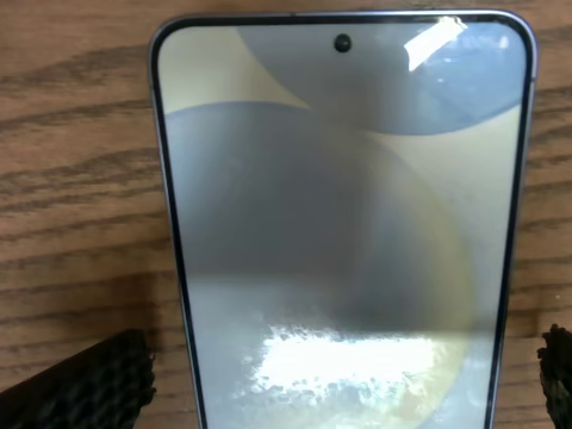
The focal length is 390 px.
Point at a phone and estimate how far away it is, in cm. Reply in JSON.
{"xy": [342, 118], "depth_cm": 8.3}
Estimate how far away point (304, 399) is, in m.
0.10
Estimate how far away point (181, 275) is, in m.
0.09
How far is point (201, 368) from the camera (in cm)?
10.0
